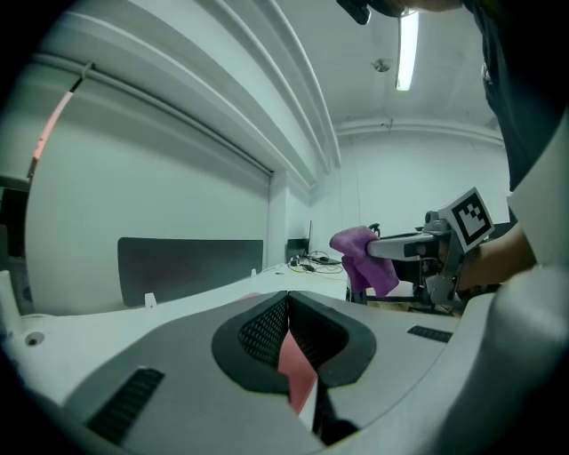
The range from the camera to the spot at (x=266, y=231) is 57.5 inches.
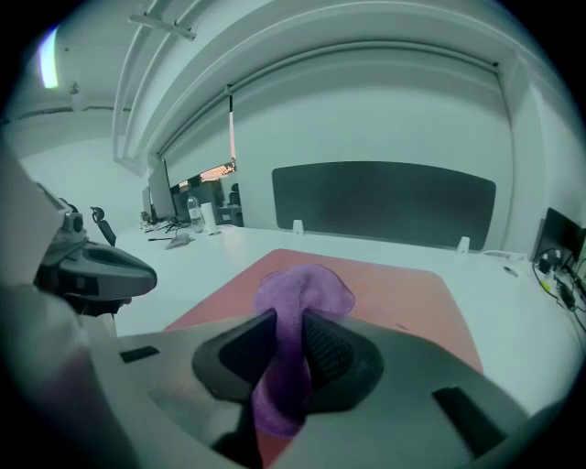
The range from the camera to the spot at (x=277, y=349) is 3.8 inches.
